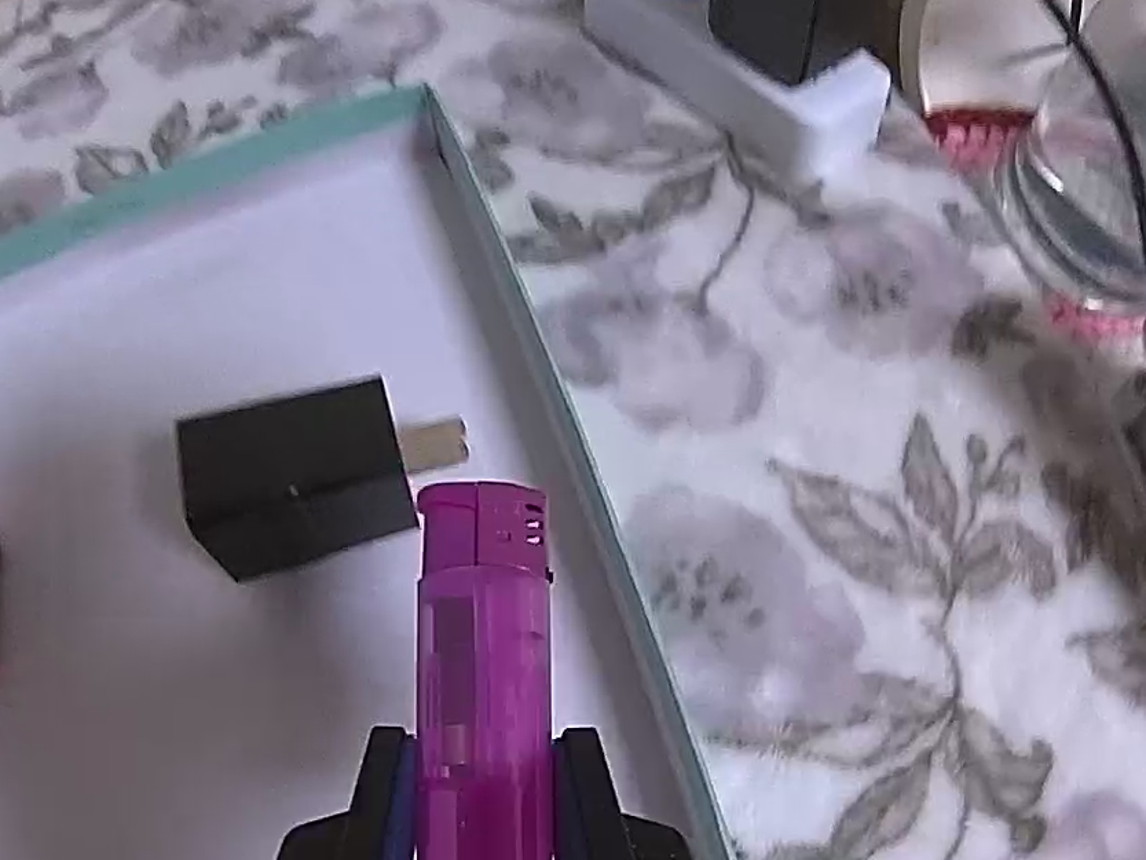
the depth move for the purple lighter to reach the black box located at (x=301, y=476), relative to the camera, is farther
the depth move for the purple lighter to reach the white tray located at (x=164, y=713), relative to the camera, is farther
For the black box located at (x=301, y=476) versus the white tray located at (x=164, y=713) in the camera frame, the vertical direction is up.
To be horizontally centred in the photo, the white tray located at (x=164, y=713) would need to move right.
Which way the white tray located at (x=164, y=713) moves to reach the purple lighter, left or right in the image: right.
